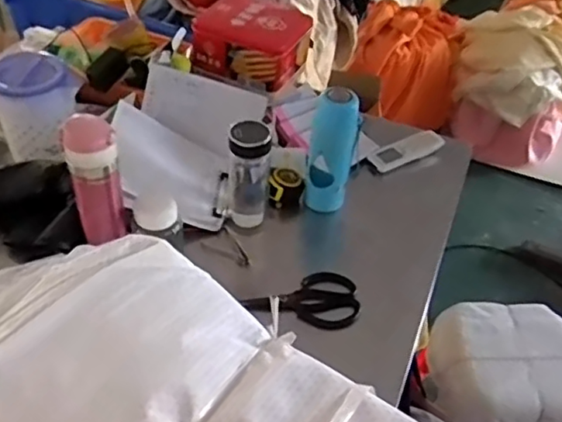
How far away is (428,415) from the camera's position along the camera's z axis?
1.133 metres

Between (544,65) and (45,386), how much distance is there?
2.354m

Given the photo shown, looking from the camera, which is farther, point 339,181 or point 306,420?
point 339,181

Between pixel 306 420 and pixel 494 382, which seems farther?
pixel 494 382

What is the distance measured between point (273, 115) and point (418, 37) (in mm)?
1312

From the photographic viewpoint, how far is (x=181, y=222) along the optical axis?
94.0 centimetres

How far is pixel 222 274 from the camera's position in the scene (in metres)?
0.939

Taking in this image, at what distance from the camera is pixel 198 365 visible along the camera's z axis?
1.950 feet

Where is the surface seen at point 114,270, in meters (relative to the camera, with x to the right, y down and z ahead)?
(-0.179, 0.064, 0.645)

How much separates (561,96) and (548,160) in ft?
0.859

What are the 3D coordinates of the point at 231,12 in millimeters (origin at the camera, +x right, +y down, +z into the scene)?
(-92, -364, 1148)

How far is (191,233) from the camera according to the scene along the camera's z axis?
0.954 metres

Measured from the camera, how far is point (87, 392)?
539 mm

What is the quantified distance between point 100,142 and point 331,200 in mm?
405

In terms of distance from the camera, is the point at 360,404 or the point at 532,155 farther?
the point at 532,155

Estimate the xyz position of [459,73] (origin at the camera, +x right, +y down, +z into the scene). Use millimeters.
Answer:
(721, -552, 2463)

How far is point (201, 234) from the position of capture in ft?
3.156

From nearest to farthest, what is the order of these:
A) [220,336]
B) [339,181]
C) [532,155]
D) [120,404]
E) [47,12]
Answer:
[120,404]
[220,336]
[339,181]
[47,12]
[532,155]

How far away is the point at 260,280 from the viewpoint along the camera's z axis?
0.940 meters

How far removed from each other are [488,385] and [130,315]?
873mm

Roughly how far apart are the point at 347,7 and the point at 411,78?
56.3cm

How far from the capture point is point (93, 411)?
53.3cm

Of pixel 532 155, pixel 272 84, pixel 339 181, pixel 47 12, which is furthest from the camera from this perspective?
pixel 532 155
